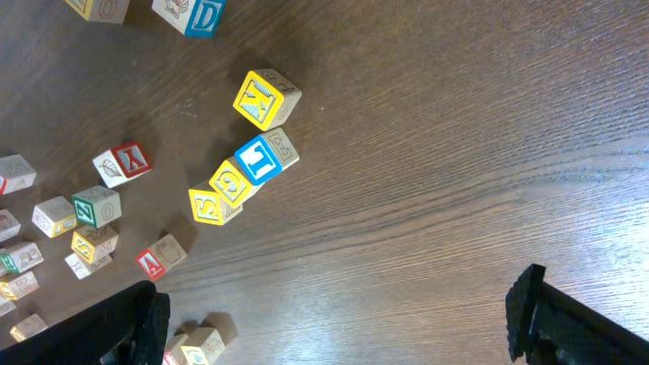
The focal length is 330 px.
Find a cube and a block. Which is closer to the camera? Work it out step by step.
Cube: pixel (53, 218), depth ≈ 36.7 cm
Block: pixel (123, 163), depth ≈ 29.9 cm
Comparison: 29.9 < 36.7
Answer: block
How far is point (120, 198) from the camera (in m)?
0.357
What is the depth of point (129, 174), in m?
0.300
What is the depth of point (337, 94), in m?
0.233
